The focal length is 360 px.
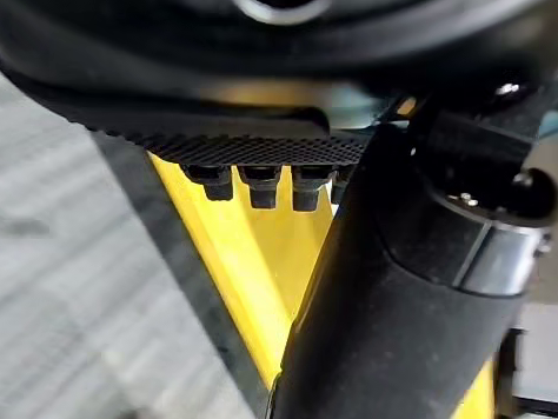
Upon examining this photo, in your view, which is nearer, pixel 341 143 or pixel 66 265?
pixel 341 143

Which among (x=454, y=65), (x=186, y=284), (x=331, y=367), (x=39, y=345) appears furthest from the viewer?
(x=186, y=284)

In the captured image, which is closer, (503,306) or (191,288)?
(503,306)

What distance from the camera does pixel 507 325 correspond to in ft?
0.227

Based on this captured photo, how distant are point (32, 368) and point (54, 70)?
679 millimetres

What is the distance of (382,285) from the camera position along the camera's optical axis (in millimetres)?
66

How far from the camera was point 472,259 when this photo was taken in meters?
0.062

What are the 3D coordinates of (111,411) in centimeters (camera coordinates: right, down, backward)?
(-31.4, 37.9, -65.8)

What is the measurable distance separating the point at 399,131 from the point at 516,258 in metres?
0.030

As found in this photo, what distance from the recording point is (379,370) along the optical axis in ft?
0.238

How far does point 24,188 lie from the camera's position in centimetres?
58.5

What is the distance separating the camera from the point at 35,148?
602 mm

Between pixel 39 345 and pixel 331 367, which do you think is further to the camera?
pixel 39 345

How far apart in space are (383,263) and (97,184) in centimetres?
70.1

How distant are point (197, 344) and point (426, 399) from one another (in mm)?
854

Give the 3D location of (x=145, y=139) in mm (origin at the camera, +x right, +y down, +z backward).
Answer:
(-27, -14, -76)

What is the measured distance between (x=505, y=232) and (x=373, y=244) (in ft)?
0.072

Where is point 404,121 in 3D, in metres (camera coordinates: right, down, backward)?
(0.022, -0.015, -0.065)

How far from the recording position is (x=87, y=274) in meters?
0.644

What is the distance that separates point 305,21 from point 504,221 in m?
0.045

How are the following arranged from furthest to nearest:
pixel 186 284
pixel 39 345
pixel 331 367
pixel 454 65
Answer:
pixel 186 284 → pixel 39 345 → pixel 331 367 → pixel 454 65

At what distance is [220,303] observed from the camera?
0.918 meters

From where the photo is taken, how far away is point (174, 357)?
30.85 inches
